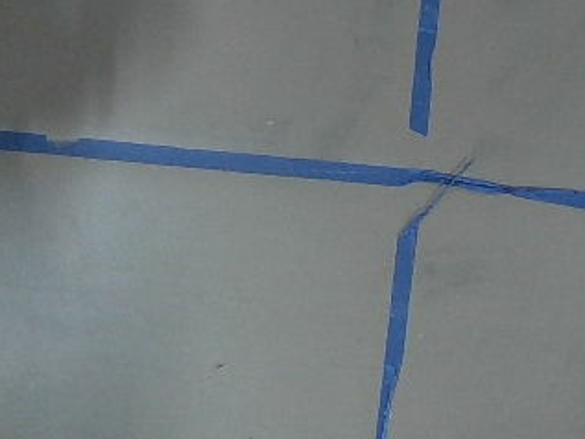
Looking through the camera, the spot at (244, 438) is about 46.2 centimeters away.
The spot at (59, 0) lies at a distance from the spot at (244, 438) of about 24.4 centimeters.
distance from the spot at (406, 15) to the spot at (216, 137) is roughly 11.5 centimeters
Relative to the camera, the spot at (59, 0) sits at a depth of 44.0 centimeters.
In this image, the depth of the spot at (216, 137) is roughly 44.5 centimeters.
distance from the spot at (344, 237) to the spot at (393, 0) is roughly 12.4 centimeters
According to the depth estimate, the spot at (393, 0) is 43.4 centimeters from the camera.
